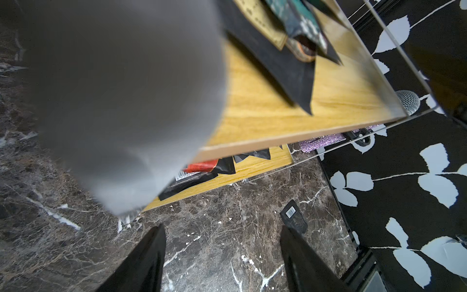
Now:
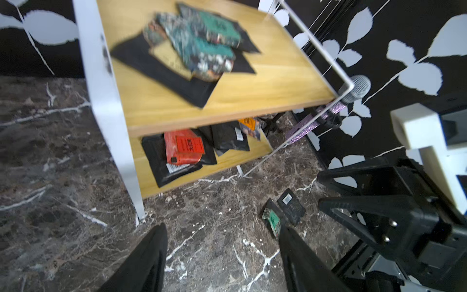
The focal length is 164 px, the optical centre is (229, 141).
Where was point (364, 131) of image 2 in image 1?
[375, 149]
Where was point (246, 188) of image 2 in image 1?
[249, 195]
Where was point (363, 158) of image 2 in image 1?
[369, 177]
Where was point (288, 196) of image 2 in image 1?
[292, 208]
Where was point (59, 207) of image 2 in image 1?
[15, 199]
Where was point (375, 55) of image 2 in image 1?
[405, 70]
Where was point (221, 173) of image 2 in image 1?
hidden
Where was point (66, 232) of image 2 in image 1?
[21, 235]
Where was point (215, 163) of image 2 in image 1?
[233, 172]
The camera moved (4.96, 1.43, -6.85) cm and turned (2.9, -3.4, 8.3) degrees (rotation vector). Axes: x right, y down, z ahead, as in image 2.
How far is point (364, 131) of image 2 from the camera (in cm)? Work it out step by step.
Same point in image 1: (375, 149)
Lens distortion: small
Corrected for the turn = (375, 149) rotated by (-2.9, 3.4, -8.3) degrees = (394, 135)
Parallax in x = 394 − 364 = 30 px
Pixels from centre = 394 − 229 = 165 px
Depth = (focal length × move right − pixels from centre × move ahead) ÷ parallax = (164 × 4.96 − 165 × (-6.85)) ÷ 30 = (813.44 − (-1130.25)) ÷ 30 = 1943.69 ÷ 30 = 64.8 cm
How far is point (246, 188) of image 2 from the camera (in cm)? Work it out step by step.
Same point in image 1: (249, 195)
Lens distortion: small
Corrected for the turn = (249, 195) rotated by (-2.9, 3.4, -8.3) degrees = (268, 201)
Parallax in x = 268 − 246 = 22 px
Pixels from centre = 268 − 229 = 39 px
Depth = (focal length × move right − pixels from centre × move ahead) ÷ parallax = (164 × 4.96 − 39 × (-6.85)) ÷ 22 = (813.44 − (-267.15)) ÷ 22 = 1080.59 ÷ 22 = 49.1 cm
